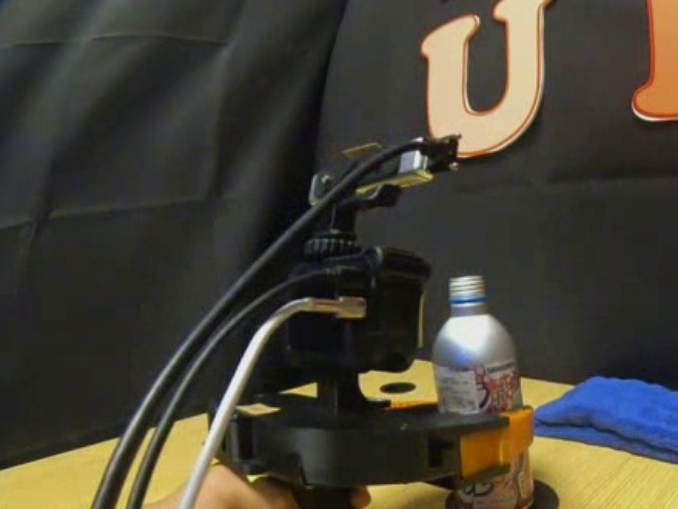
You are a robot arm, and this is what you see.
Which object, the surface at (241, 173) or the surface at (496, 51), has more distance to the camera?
the surface at (241, 173)
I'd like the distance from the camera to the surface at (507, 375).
312 mm
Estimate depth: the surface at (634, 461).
414 mm
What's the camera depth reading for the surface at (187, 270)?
978 mm
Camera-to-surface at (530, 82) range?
678 mm
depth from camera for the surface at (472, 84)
775 mm
